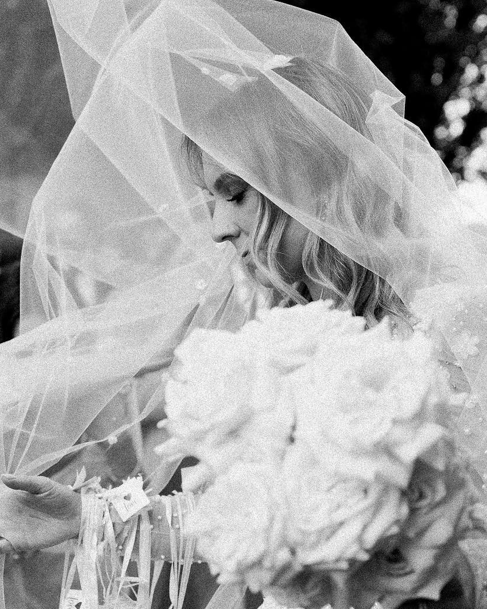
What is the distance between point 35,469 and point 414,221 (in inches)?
34.7

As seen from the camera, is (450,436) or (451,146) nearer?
(450,436)

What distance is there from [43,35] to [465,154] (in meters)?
11.8

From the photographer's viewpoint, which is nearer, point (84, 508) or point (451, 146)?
point (84, 508)

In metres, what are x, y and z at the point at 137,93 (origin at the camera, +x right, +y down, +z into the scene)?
(-0.19, -0.38, 2.20)

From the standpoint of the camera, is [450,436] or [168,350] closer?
[450,436]

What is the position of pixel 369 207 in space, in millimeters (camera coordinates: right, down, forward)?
(220, -169, 2103)

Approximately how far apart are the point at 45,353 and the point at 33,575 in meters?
0.47

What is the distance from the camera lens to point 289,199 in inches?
81.5

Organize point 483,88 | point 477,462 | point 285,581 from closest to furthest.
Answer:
point 285,581 → point 477,462 → point 483,88

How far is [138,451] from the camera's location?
2521mm

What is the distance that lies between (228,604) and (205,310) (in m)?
0.61

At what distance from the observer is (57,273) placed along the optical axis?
7.99 feet

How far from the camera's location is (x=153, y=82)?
2.17 m

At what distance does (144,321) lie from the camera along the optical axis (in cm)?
247

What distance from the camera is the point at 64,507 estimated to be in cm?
218

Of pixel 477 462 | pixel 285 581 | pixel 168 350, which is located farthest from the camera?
pixel 168 350

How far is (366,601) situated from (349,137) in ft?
3.01

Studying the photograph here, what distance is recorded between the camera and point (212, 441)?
1.43m

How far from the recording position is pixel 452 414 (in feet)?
5.25

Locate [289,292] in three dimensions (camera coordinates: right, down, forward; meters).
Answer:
(0.08, -0.02, 2.11)

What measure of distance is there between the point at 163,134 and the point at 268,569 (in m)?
1.21

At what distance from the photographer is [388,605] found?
1.47 metres
